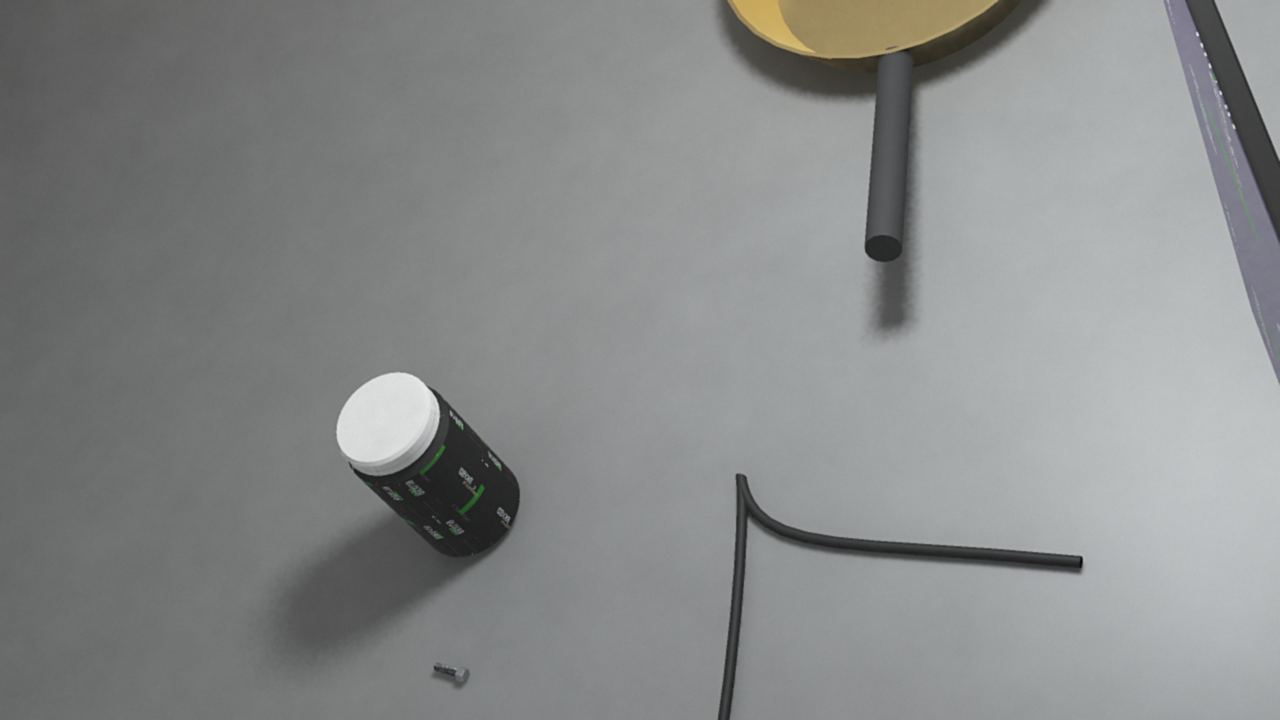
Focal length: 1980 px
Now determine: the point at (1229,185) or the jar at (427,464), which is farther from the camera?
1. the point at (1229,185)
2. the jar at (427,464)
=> 2.
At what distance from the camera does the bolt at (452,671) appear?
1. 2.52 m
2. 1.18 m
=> 2.
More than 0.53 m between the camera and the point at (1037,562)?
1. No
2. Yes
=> 2.
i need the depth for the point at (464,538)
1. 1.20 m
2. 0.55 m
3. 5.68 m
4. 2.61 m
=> 1.
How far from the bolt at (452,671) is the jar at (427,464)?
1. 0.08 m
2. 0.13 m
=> 2.
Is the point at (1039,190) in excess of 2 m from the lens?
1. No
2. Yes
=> 1.
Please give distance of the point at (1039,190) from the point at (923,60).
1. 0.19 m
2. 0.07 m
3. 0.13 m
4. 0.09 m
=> 3.
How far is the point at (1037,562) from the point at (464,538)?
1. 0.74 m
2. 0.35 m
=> 2.
